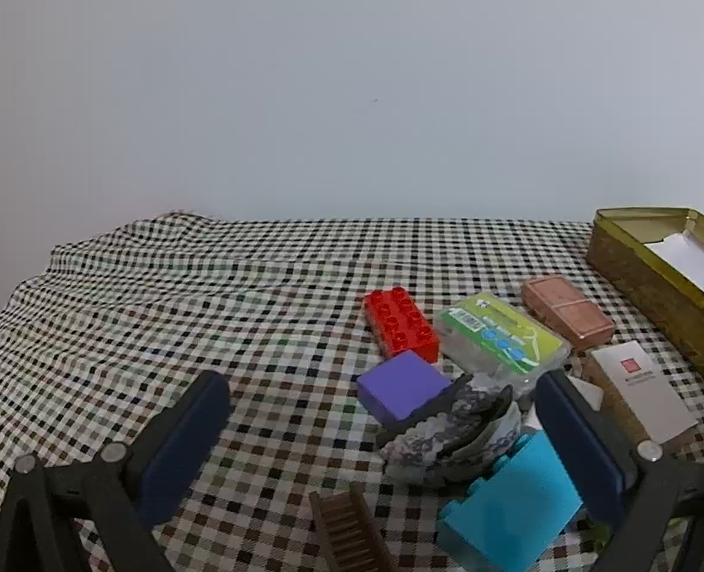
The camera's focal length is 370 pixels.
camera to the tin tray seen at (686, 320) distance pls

~18.5 cm

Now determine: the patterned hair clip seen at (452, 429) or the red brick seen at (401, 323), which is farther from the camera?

the red brick

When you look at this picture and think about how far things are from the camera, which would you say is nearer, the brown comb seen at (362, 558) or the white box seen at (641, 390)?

the brown comb

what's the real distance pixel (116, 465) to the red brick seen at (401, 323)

~19.4 cm

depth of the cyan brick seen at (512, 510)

~11.2 cm

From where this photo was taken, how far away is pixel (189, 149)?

~40.1 cm

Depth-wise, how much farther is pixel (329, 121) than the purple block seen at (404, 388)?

~18.9 cm

